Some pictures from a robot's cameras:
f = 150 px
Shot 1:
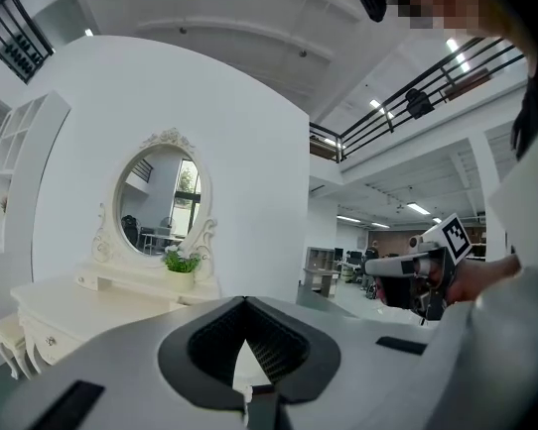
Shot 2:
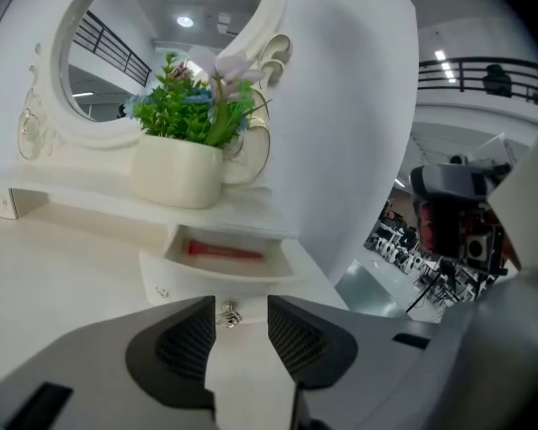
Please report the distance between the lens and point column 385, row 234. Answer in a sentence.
Relative to the camera, point column 385, row 234 sits at a depth of 4.17 m.
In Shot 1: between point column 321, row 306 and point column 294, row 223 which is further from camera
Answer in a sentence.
Between point column 321, row 306 and point column 294, row 223, the one lying at greater depth is point column 321, row 306.
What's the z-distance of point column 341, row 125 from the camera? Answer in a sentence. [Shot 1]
The camera sees point column 341, row 125 at a depth of 4.28 m.
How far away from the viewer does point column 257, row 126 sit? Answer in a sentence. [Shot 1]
Looking through the camera, point column 257, row 126 is about 0.88 m away.
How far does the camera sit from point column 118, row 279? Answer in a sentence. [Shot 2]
The camera is separated from point column 118, row 279 by 0.13 m.
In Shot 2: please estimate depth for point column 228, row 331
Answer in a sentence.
The camera's distance to point column 228, row 331 comes out to 0.15 m.
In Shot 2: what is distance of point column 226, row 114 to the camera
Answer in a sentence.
Point column 226, row 114 is at a depth of 0.14 m.
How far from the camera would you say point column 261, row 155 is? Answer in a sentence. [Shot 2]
Looking through the camera, point column 261, row 155 is about 0.27 m away.
